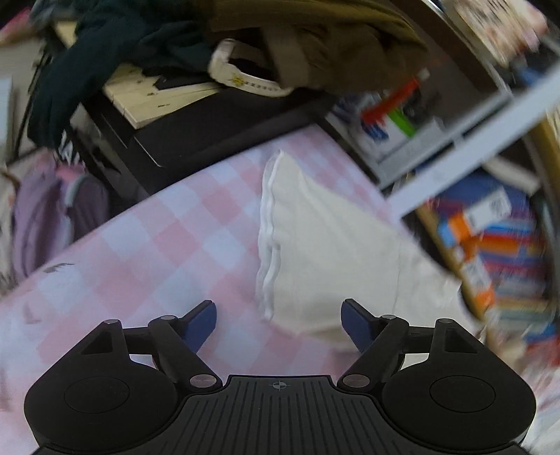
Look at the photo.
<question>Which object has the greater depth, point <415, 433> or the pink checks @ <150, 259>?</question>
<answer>pink checks @ <150, 259></answer>
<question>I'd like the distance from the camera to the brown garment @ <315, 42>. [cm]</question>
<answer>18.9</answer>
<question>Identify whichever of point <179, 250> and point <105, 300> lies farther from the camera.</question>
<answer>point <179, 250></answer>
